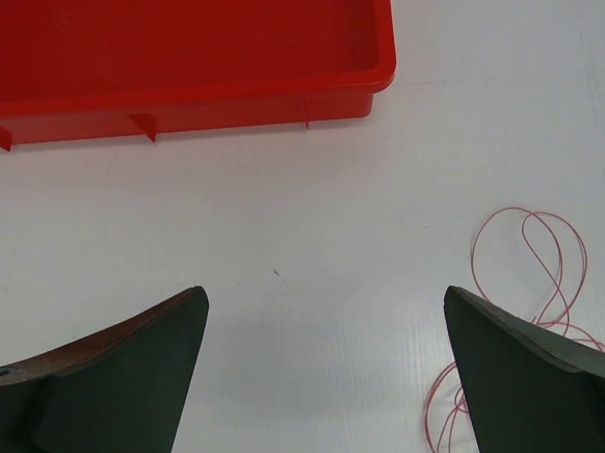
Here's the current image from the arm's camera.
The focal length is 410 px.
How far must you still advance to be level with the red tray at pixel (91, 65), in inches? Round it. 13 inches
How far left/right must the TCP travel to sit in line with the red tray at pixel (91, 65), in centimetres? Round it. left by 23 centimetres
